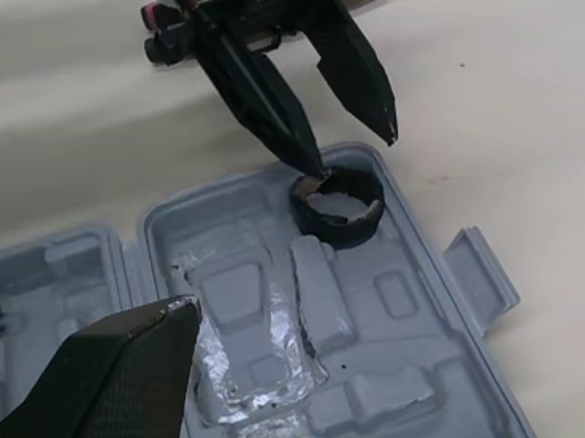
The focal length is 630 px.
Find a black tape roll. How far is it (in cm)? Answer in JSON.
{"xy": [341, 232], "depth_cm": 28.2}
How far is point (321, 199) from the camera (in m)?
0.305
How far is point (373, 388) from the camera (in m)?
0.248
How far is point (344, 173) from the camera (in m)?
0.303
